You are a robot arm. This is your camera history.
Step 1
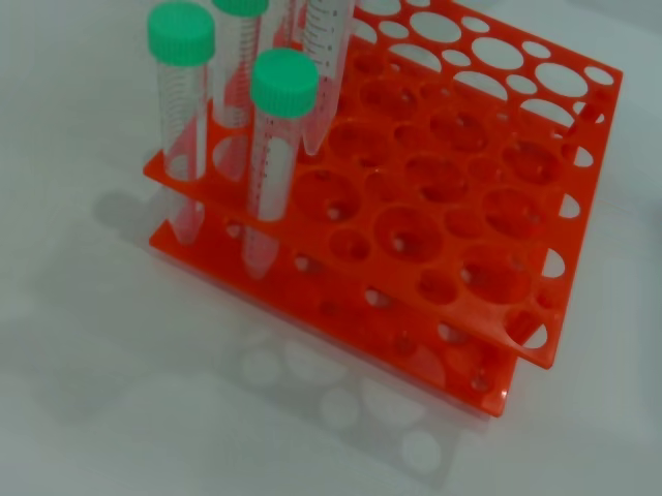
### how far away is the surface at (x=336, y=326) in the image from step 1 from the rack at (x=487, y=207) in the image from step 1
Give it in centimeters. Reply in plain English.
Close to 8.3 centimetres.

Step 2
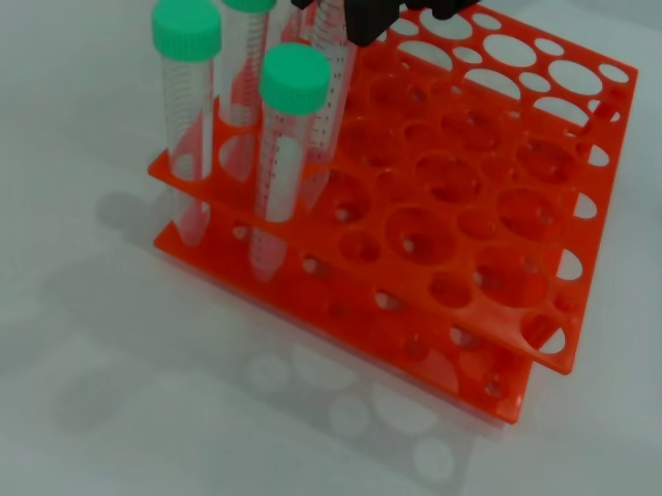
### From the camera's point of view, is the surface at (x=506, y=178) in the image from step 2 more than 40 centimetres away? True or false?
false

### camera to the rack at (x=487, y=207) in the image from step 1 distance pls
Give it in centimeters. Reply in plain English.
Roughly 27.3 centimetres.

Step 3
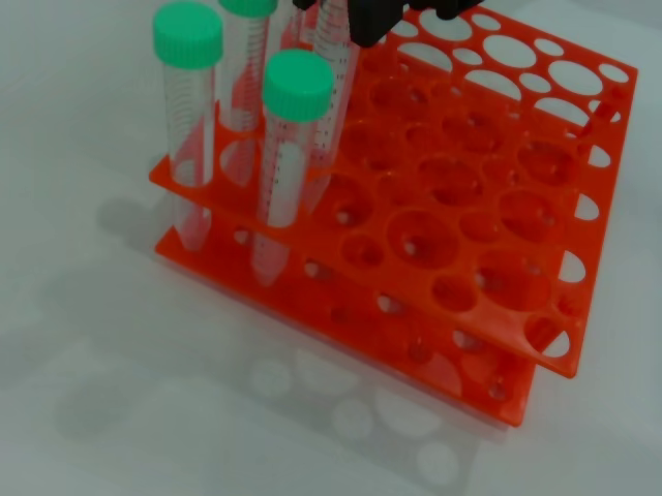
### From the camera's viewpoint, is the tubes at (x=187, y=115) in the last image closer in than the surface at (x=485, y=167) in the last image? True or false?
true

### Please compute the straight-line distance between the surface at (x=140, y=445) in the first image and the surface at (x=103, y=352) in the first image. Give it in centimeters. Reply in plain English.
My estimate is 4.1 centimetres.

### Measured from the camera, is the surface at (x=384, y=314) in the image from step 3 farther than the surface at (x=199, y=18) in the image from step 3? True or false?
true

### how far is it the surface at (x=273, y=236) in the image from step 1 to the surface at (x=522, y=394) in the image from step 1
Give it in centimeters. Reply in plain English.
Just about 13.2 centimetres.

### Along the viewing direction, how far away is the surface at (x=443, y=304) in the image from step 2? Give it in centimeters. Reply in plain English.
22.2 centimetres, roughly.

